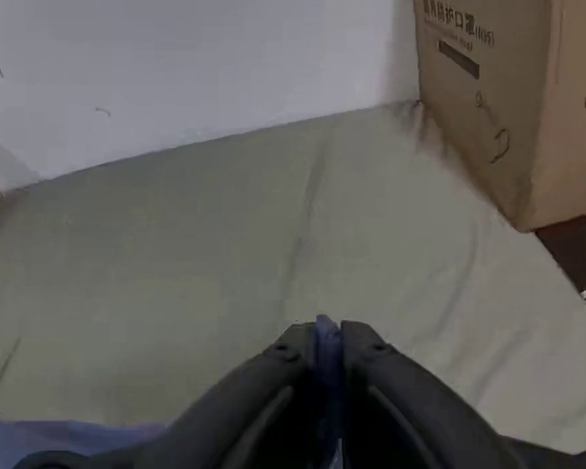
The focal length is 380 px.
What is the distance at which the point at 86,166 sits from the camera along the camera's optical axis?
3.701 feet

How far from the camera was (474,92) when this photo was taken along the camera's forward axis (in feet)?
2.068

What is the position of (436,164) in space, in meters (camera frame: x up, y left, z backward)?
(0.141, -0.302, -0.754)

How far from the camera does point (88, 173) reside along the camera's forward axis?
42.67 inches

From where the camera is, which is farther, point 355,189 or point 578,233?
point 355,189

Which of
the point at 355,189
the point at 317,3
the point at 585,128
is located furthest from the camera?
the point at 317,3

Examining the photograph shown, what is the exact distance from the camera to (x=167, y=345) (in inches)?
21.77

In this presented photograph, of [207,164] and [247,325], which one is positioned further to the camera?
[207,164]

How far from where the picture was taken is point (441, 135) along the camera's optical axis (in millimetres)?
832

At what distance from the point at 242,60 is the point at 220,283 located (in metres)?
0.621

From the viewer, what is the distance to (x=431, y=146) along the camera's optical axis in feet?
2.664

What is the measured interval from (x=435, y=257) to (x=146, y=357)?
469mm

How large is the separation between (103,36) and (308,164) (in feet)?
2.198

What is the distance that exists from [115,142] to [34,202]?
12.86 inches

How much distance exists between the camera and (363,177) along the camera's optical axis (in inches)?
30.42

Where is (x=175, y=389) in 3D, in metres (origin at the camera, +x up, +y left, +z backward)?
(-0.217, 0.163, -0.493)

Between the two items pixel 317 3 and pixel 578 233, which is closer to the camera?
pixel 578 233

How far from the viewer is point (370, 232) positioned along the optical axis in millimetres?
646

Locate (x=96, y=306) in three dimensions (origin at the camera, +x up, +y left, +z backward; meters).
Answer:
(-0.141, 0.357, -0.639)

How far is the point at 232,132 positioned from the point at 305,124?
0.713 ft

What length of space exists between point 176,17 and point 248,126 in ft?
1.211

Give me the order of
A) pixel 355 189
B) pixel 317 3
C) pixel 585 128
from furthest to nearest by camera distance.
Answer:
pixel 317 3
pixel 355 189
pixel 585 128

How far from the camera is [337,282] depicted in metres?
0.580
